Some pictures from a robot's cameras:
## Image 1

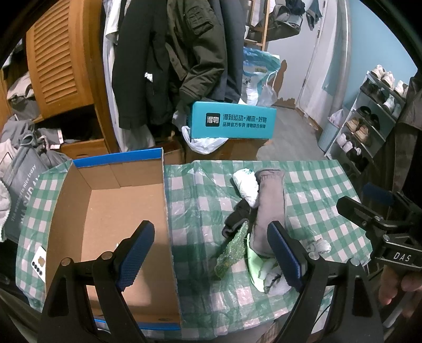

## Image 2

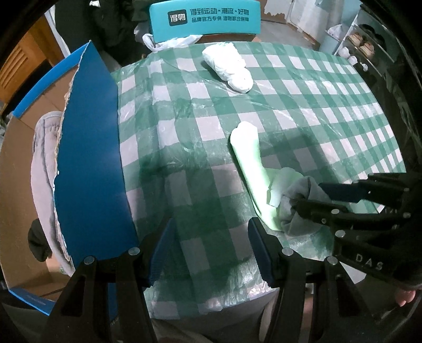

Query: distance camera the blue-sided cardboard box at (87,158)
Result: Approximately 4.0 inches
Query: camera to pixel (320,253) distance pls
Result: Approximately 5.6 inches
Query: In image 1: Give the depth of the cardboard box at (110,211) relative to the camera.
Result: Approximately 12.6 inches
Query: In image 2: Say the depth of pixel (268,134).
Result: Approximately 8.0 inches
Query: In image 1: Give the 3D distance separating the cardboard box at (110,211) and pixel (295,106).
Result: Approximately 83.0 inches
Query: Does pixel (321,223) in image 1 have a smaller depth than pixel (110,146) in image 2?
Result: Nope
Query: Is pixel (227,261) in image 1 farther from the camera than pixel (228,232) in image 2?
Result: Yep
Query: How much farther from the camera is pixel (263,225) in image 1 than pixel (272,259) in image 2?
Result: 8.7 inches
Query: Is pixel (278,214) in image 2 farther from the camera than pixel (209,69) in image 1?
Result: Nope
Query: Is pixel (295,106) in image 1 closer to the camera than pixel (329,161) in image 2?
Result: Nope
